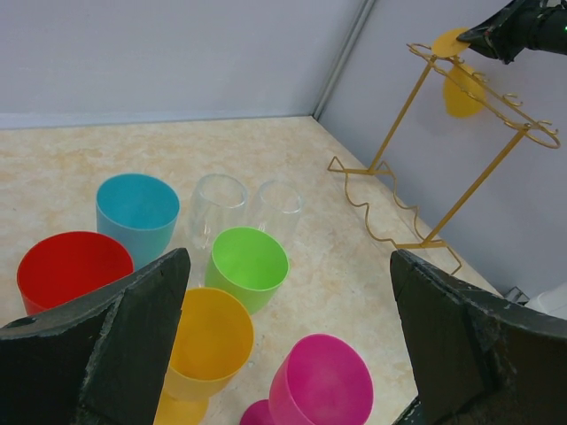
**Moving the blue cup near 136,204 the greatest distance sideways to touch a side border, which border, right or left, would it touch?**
right

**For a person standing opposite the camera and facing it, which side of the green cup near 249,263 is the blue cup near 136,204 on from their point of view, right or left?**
right

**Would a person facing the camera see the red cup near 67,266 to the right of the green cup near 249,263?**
yes

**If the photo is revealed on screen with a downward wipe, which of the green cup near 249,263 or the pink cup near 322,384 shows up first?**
the green cup

